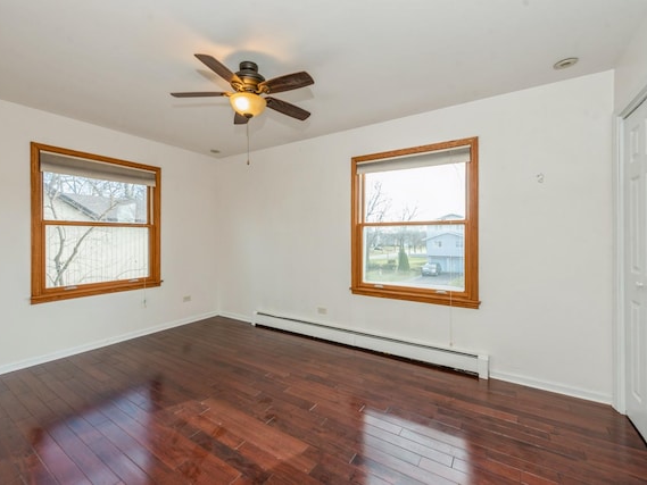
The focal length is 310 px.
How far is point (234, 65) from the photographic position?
2471 mm

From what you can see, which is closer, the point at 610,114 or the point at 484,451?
the point at 484,451

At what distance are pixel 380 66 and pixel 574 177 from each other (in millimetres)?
1955

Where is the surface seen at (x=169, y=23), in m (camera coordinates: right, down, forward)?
(-1.01, -1.43, 1.99)

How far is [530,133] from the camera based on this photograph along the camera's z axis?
299 cm

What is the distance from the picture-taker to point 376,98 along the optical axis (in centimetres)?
314

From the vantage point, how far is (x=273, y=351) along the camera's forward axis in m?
3.79

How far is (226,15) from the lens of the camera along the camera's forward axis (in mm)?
1929

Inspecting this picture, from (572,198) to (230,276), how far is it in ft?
15.1

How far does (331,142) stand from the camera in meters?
4.19

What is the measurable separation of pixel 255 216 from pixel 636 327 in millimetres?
4352

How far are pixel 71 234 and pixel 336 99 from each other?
3515mm

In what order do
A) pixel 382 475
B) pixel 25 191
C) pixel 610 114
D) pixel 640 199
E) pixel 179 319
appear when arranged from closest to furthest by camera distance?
pixel 382 475, pixel 640 199, pixel 610 114, pixel 25 191, pixel 179 319

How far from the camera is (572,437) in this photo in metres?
2.24

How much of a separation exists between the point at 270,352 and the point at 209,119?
2.87 metres

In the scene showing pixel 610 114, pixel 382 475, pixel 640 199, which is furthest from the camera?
pixel 610 114

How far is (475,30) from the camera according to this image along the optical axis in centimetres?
215

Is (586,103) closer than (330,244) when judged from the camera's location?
Yes

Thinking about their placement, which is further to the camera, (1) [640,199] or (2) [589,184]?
(2) [589,184]

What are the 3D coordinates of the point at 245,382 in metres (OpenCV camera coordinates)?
(-0.76, 1.35, 2.98)

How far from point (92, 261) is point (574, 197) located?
531 cm

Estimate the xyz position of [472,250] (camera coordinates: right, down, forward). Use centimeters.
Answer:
(152, 8, 326)

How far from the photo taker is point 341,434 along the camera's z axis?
2219 millimetres
